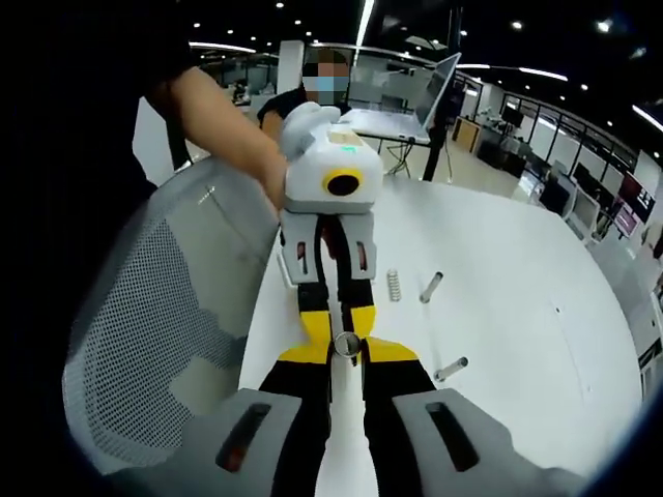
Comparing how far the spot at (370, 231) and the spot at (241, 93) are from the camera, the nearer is the spot at (370, 231).
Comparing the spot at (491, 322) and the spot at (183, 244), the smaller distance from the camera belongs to the spot at (183, 244).
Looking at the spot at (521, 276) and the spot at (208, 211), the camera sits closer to the spot at (208, 211).
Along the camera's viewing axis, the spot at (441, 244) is 40 cm out.
